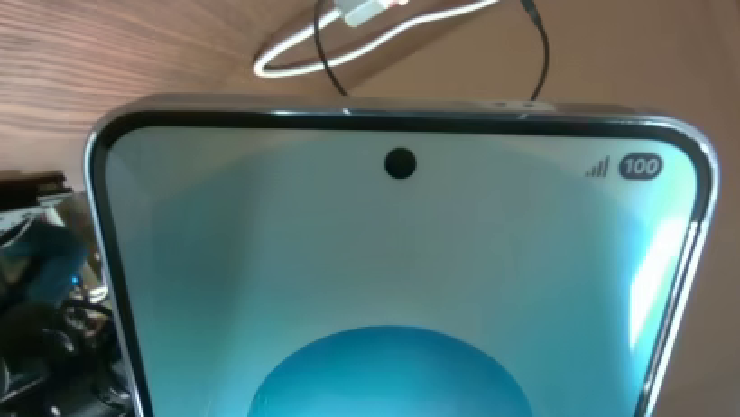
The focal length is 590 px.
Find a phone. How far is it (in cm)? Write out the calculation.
Position in the image: (399, 268)
Edges: (129, 357), (666, 357)
Span in the image = 666 - 129 = 537 px
Real span ≈ 7.0 cm
Depth = focal length × real span / span in the image = 590 × 7.0 / 537 = 7.7 cm
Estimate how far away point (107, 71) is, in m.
0.384
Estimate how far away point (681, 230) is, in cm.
6.7
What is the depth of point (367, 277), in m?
0.071
